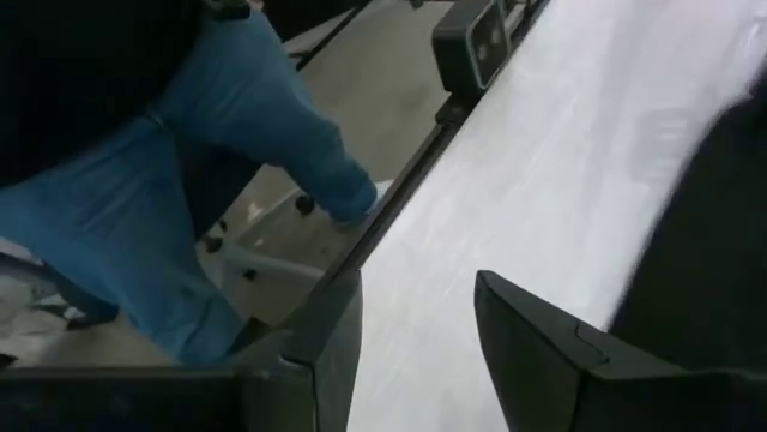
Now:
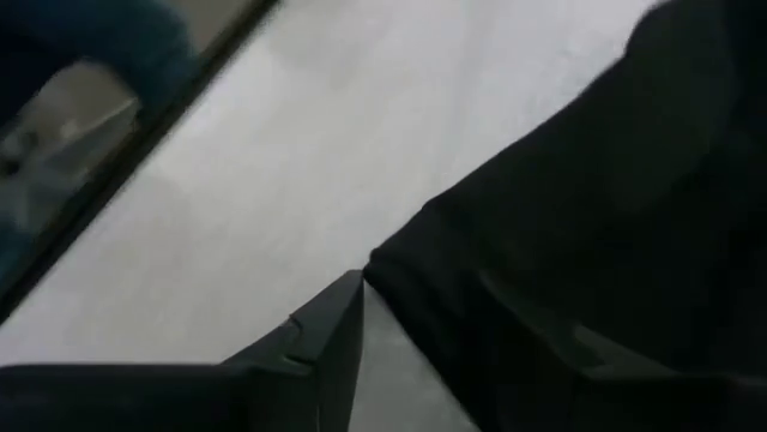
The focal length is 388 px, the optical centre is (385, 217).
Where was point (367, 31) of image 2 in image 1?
[543, 200]
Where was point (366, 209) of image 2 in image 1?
hidden
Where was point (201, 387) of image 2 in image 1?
on the gripper
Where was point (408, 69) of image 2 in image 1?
[574, 226]
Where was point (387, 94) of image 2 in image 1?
[561, 243]
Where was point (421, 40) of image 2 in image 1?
[583, 205]
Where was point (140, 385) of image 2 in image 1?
on the gripper
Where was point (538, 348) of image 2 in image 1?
on the gripper
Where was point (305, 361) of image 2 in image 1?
on the gripper
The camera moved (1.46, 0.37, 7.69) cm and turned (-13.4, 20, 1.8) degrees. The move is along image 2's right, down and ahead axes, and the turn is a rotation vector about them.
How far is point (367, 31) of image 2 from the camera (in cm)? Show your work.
In image 1: (543, 200)
Lens distortion: small
With the camera's turn undone = (543, 200) rotated by (13.4, -20, -1.8) degrees = (400, 108)
Disparity in y = 108 − 31 = 77 px
Pixels from centre = 108 − 217 = -109 px
Depth = (focal length × move down − pixels from centre × move ahead) / disparity = (388 × 0.37 − (-109) × 7.69) / 77 = (143.56 − (-838.21)) / 77 = 981.77 / 77 = 12.8 cm
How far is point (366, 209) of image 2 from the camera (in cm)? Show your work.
In image 1: hidden, so can't triangulate
Depth ≈ 10.6 cm
